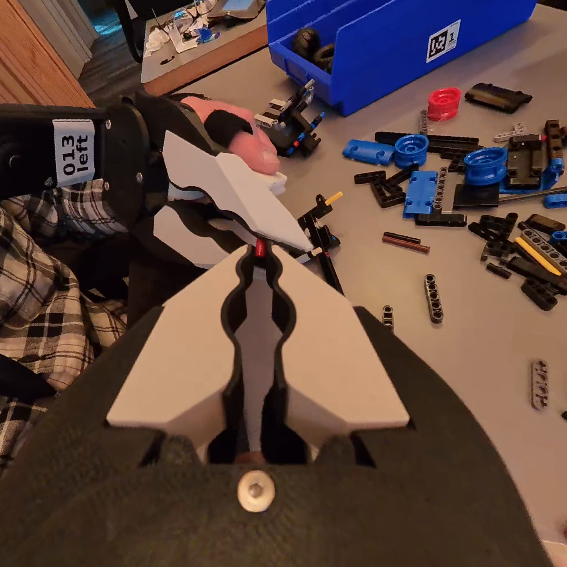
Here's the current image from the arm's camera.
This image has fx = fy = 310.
Q1. distance the partly built chassis at pixel [294, 123] and the blue bin at pixel [390, 27]
(in m) Digits only.
A1. 0.139

Q2. hey which is further back, the grey table at pixel [470, 367] or the partly built chassis at pixel [294, 123]
A2. partly built chassis

Q3. is the point at [201, 243] nearer to camera compared to the point at [320, 149]
A3. Yes

Q4. Pick the nearer of the blue bin at pixel [390, 27] and the point at [248, 414].
A4. point at [248, 414]

Q5. What is the distance between the camera and the point at [149, 256]? (in m) Digits only.
A5. 0.335

